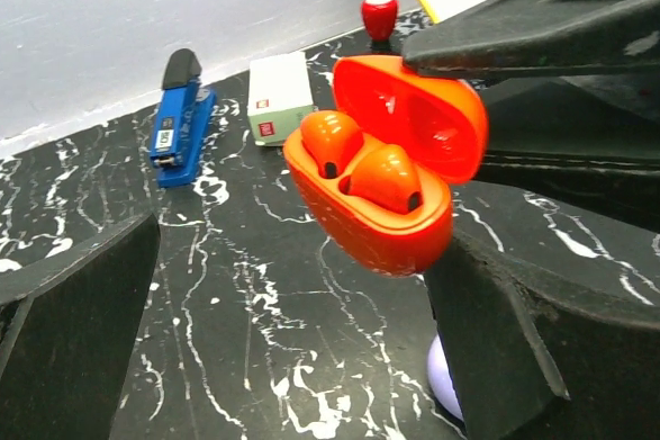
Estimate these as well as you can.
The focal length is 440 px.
How far forward must the end effector still travel before its fingertips come level with the white box at pixel (279, 91)? Measure in m. Round it. -> 0.23 m
am i left of the white box at pixel (279, 91) -> no
